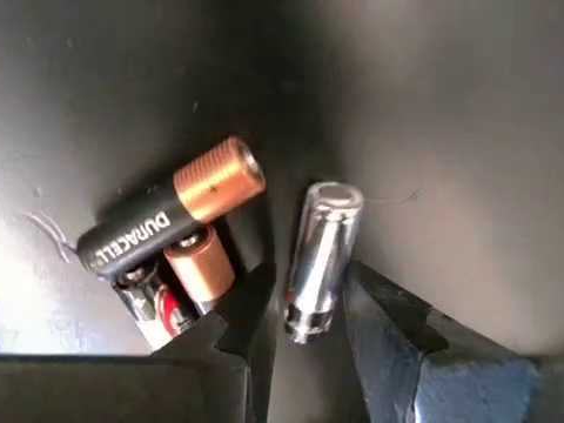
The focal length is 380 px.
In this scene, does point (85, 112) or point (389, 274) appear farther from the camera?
point (389, 274)

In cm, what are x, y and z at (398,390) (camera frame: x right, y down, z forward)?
(2.1, 3.2, 6.8)

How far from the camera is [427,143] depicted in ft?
0.324

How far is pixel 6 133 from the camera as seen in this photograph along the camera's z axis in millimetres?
86

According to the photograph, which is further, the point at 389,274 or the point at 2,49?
the point at 389,274

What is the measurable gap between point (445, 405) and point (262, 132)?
67 millimetres

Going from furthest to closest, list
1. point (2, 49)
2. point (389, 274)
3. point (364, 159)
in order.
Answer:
point (389, 274) → point (364, 159) → point (2, 49)

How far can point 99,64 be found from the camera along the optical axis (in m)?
0.080

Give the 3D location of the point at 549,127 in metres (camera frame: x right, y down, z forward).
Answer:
(0.069, -0.022, 0.100)

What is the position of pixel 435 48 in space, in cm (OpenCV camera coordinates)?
(3.4, -3.6, 8.6)

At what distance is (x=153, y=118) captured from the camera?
0.088 metres

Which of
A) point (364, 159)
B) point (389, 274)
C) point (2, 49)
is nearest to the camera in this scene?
point (2, 49)

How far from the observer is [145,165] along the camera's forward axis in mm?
94

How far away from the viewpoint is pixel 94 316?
0.399ft

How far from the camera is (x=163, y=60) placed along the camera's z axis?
0.265 ft

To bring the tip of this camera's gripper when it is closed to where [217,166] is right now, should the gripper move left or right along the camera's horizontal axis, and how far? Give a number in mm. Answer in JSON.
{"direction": "left", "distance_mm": 21}

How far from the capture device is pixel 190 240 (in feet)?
0.310

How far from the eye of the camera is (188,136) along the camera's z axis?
0.299ft

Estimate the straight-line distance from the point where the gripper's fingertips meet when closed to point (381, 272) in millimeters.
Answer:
28

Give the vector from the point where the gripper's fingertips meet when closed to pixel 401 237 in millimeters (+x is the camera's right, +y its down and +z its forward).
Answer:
(28, -12, 6)

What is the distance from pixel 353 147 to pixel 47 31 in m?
0.072

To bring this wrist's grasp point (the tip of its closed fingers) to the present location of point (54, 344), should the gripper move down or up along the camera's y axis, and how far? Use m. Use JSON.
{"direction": "down", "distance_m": 0.026}

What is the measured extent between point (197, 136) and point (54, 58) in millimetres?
34

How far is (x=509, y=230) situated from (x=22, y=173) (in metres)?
0.137

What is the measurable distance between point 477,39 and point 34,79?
0.318ft

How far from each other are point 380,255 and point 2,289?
11.5cm
